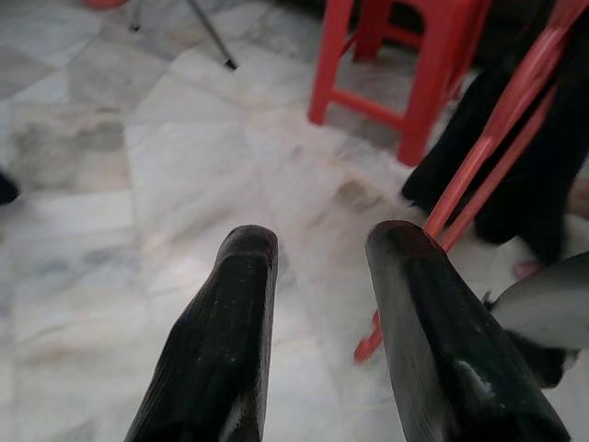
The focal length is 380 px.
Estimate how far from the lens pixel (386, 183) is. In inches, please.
Estimated at 36.0 in.
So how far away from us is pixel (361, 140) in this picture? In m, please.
0.979 m or so.
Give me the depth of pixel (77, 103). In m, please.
Approximately 1.052 m.
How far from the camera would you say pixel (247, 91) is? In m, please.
Its depth is about 1.071 m.
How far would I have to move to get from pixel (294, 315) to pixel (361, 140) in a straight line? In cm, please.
That's roughly 49.1 cm.
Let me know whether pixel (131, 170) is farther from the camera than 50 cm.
yes
